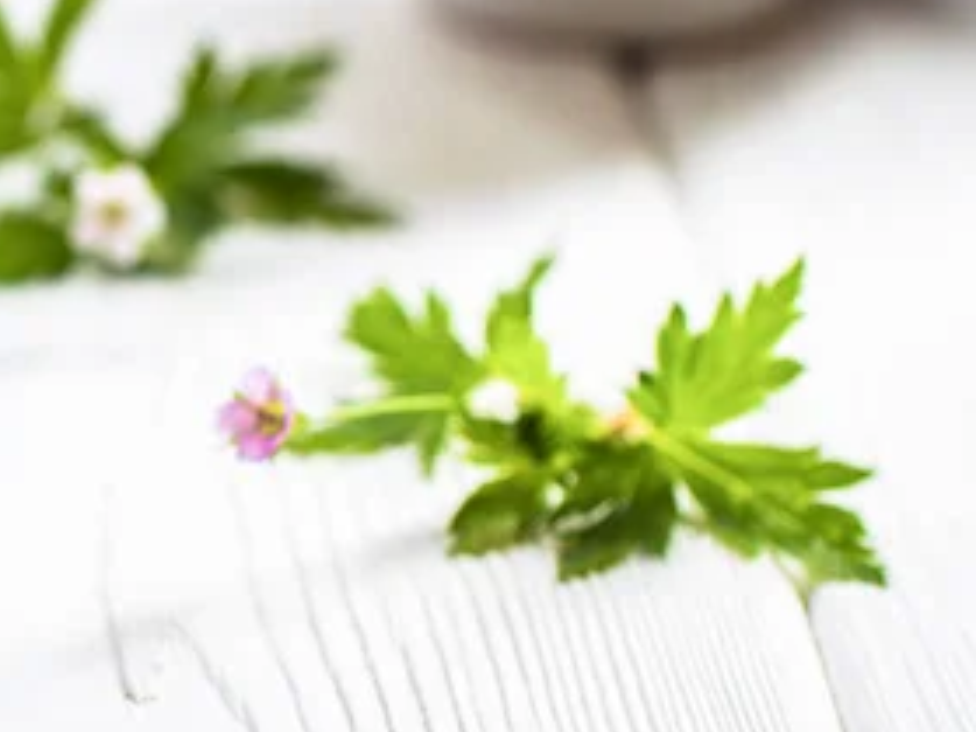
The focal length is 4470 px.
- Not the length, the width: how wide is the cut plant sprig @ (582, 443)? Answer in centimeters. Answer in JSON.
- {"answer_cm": 4.6}
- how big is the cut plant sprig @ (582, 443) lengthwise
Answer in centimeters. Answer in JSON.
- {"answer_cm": 9.0}
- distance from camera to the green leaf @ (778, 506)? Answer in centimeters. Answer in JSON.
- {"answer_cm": 64.4}
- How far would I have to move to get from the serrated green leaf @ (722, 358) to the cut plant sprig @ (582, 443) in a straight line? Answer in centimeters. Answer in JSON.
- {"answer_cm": 2.4}
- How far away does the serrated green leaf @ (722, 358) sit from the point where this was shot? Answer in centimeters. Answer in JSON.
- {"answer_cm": 64.6}
